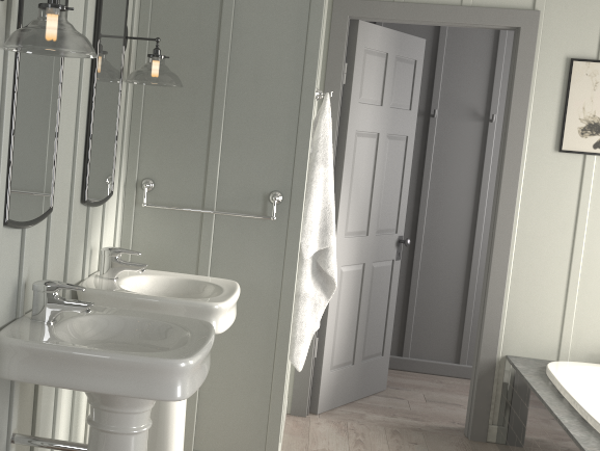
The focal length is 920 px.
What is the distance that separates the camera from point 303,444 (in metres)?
4.53

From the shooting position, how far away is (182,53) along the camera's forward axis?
381cm

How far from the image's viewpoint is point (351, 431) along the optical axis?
190 inches

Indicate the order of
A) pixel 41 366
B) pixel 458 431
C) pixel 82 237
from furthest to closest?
pixel 458 431, pixel 82 237, pixel 41 366

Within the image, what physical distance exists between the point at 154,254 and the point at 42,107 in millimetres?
1443

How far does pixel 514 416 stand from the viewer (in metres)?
4.62

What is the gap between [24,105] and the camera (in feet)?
7.79

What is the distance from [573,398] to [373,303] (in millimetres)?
1545

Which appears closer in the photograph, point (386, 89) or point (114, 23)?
point (114, 23)

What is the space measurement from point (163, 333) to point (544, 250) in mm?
2684

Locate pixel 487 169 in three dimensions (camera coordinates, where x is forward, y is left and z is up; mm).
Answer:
(6128, -1178, 357)

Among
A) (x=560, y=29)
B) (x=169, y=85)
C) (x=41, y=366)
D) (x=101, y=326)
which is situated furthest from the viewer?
(x=560, y=29)

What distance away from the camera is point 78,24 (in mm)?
2877

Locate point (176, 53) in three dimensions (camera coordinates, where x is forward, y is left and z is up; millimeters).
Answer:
(3811, 512, 721)

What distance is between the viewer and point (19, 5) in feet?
7.42

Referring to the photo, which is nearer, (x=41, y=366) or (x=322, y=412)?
(x=41, y=366)

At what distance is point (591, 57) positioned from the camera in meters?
4.78

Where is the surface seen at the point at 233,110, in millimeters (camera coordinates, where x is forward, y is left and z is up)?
(3827, 279, 479)

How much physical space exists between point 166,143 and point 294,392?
68.5 inches

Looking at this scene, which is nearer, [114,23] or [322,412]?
[114,23]

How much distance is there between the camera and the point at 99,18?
3.07 m

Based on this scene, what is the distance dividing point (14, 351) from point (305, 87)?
1.91 meters

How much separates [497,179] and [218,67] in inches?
69.3
